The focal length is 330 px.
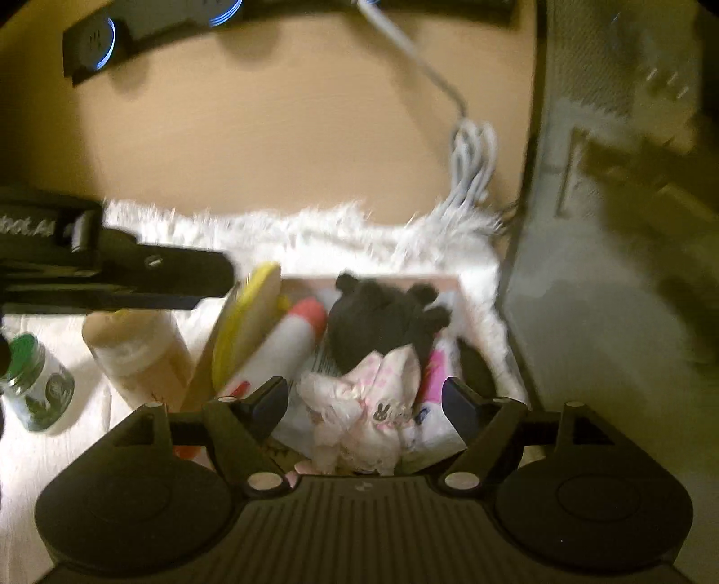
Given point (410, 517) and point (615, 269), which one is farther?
point (615, 269)

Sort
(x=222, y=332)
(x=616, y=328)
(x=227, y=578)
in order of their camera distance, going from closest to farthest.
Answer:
(x=227, y=578) → (x=616, y=328) → (x=222, y=332)

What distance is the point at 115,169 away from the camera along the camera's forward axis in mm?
286

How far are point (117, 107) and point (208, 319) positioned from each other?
0.27m

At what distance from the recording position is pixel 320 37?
235 mm

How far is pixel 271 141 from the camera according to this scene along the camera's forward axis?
29.1 centimetres

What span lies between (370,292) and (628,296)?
0.497ft

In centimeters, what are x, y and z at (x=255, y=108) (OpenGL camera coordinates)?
(-10.4, 18.7, -27.1)

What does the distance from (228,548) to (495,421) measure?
70mm

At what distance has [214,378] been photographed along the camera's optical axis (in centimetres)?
18.9

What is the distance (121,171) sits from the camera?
0.945 ft

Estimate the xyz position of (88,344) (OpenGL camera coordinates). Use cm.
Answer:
(-17.6, -2.6, -16.2)

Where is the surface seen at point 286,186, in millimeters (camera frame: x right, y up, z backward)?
(-78, 117, -317)

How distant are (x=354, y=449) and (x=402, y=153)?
263mm

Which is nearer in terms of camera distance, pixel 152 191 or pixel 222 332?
pixel 222 332

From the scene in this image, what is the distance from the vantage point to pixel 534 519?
4.2 centimetres

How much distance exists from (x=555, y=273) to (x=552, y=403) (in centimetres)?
9.2

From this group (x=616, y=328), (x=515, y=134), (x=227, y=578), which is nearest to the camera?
(x=227, y=578)

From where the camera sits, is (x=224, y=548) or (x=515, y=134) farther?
(x=515, y=134)

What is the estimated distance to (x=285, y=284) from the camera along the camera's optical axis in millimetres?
268

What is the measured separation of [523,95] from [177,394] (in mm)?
396

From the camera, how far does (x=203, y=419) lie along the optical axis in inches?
3.14

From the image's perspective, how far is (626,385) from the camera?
0.438 feet
